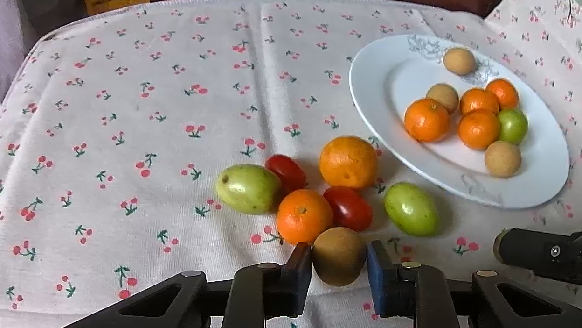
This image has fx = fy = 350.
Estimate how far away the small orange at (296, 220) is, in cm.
17.8
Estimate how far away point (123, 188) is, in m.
0.182
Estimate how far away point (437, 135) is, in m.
0.236
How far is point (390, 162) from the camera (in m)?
0.234
